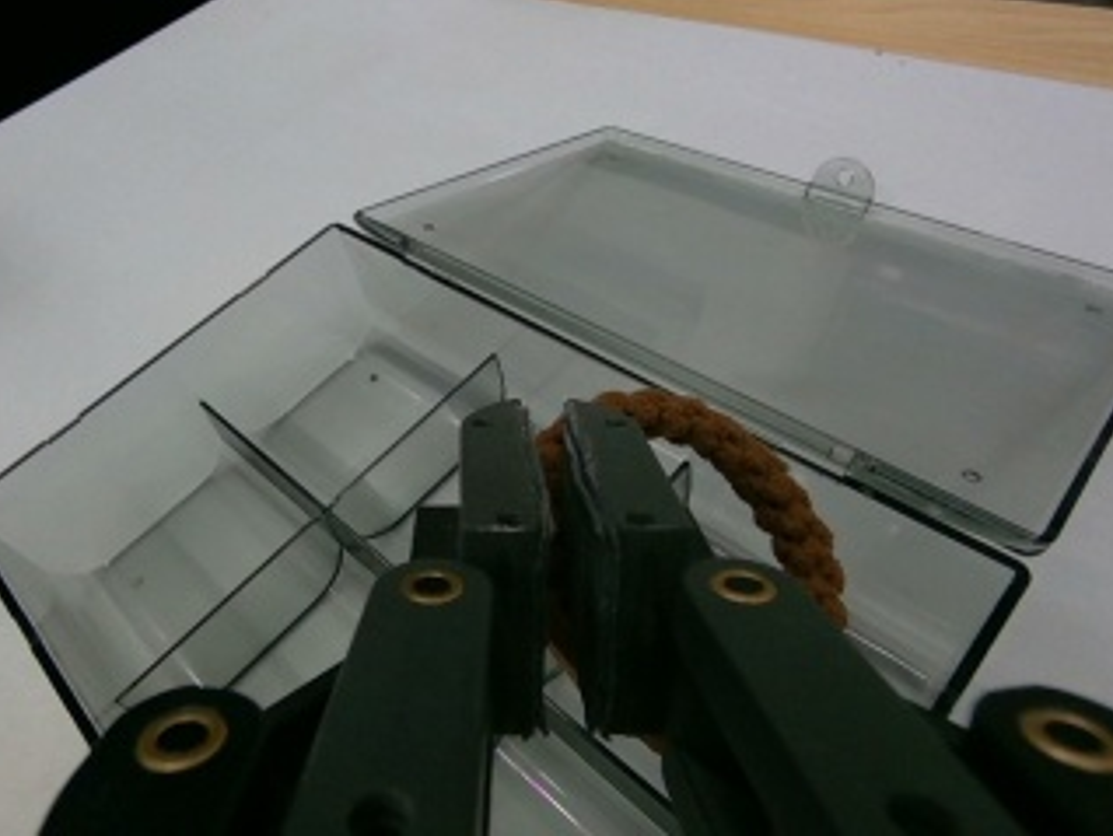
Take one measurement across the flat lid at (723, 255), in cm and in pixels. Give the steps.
Actual size ≈ 20.5 cm
Edge pixels: (513, 161), (1110, 429)
Size in the image = √((1110 − 513)² + (429 − 161)²) = 654 px
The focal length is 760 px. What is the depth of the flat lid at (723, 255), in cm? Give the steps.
Depth = focal length × actual size / size in the image = 760 × 20.5 / 654 = 23.8 cm
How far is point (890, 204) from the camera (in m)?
0.236
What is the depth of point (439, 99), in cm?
34.1
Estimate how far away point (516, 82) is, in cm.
33.7
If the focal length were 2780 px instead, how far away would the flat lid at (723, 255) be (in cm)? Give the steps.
Depth = focal length × actual size / size in the image = 2780 × 20.5 / 654 = 87.1 cm
